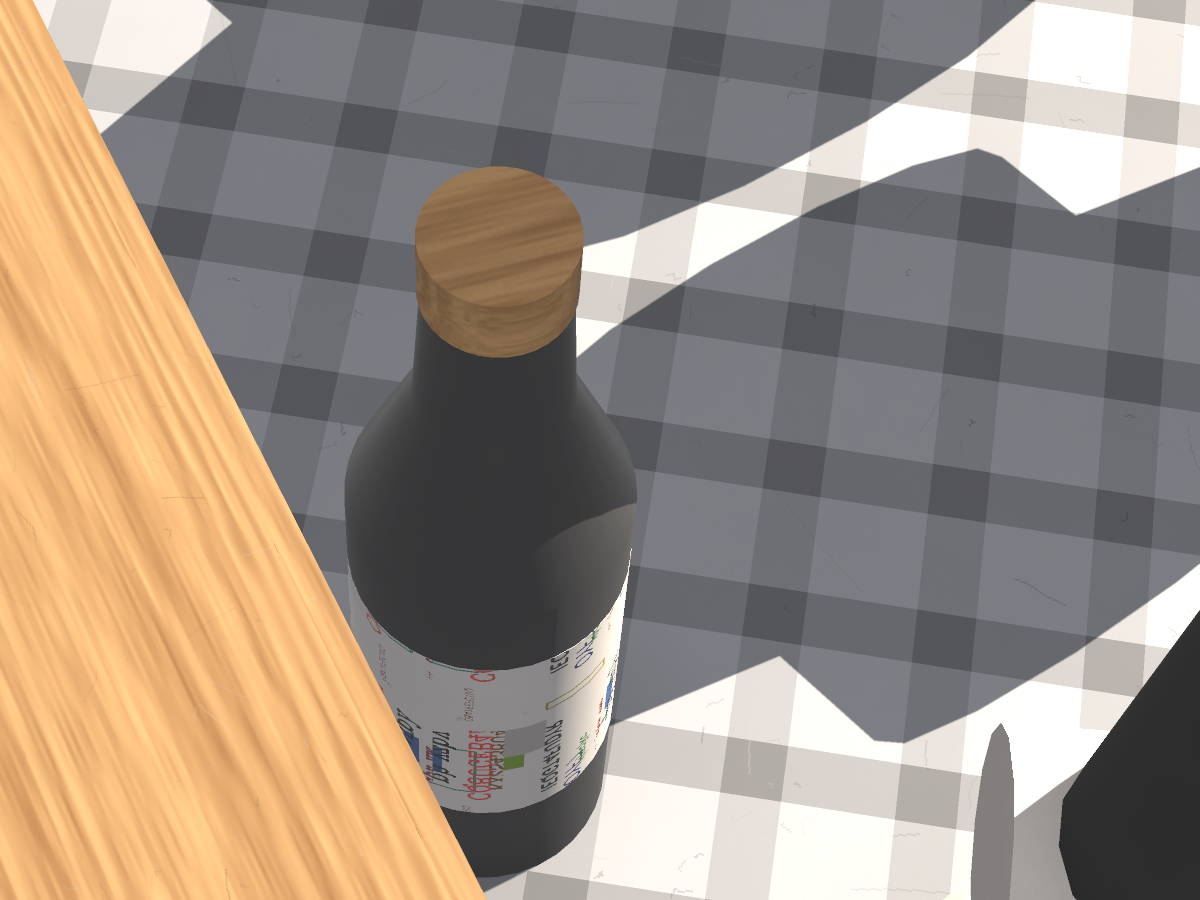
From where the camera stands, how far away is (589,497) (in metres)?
0.585

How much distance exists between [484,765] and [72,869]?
0.286 meters

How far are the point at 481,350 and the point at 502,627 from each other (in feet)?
0.271

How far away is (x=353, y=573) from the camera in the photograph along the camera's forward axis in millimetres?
617

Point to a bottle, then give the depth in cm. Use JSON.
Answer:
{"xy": [495, 527], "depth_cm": 57.6}

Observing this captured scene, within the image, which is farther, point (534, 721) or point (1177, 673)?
point (534, 721)

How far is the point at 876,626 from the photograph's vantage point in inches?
29.56

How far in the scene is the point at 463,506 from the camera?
1.882 ft

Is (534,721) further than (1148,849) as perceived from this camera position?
Yes

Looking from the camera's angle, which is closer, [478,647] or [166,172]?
[478,647]

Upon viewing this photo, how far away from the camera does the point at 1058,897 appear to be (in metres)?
0.572

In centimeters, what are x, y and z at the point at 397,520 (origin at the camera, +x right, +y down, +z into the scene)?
(-4.0, 1.4, 58.5)

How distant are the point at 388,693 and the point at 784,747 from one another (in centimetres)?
13.1

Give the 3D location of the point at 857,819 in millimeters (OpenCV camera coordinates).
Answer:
(63, 90, 724)

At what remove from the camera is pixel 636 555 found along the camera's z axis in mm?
758

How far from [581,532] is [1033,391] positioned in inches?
9.26

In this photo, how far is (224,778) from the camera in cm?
37.9

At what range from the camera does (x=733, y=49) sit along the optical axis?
83.9 centimetres
